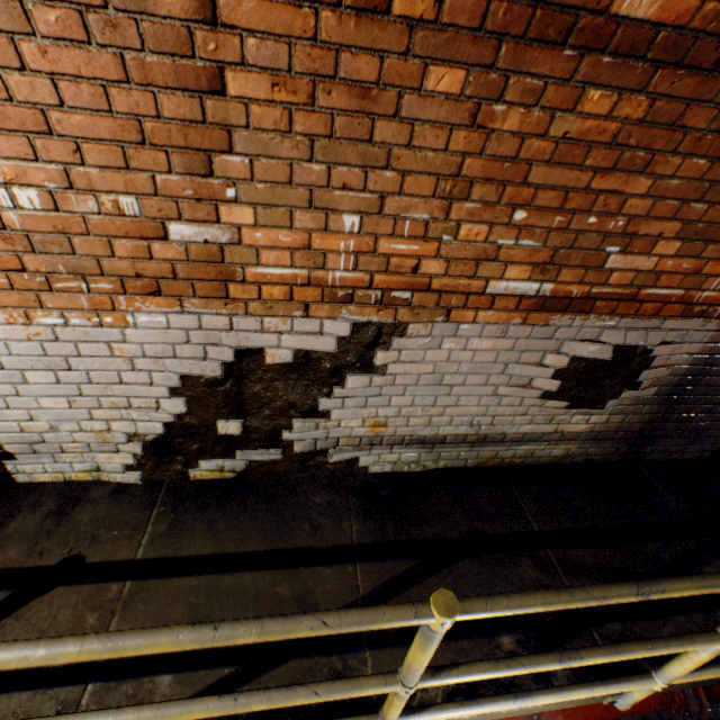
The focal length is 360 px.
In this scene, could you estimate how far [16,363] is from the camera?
187 centimetres

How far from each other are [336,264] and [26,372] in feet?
5.73

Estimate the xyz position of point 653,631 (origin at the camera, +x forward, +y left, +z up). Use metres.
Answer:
(2.01, -1.63, -1.52)

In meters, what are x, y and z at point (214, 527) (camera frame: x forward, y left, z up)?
(2.24, 0.91, -1.04)

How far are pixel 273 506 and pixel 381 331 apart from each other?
1388 millimetres

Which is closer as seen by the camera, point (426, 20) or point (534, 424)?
point (426, 20)

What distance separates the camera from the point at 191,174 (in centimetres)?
144

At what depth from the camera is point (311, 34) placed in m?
1.18

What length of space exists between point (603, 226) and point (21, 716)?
3402 millimetres

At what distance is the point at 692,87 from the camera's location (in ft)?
4.57

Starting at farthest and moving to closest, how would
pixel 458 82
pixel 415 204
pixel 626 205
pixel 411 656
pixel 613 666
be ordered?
1. pixel 613 666
2. pixel 626 205
3. pixel 415 204
4. pixel 458 82
5. pixel 411 656

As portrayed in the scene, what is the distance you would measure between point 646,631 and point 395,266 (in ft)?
8.02

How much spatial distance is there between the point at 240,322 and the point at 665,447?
3551 millimetres

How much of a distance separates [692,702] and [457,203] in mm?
3121

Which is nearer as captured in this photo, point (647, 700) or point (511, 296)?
point (511, 296)

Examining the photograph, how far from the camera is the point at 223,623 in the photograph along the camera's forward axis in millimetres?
799

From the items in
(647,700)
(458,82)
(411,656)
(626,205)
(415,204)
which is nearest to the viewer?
(411,656)

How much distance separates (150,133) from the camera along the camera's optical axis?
134 cm

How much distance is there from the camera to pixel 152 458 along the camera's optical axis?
7.79ft

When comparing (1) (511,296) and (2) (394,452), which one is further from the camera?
(2) (394,452)

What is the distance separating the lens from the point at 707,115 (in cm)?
148

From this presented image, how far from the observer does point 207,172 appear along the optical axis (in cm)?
145

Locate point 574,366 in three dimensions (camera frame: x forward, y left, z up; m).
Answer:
(2.31, -1.38, -0.04)
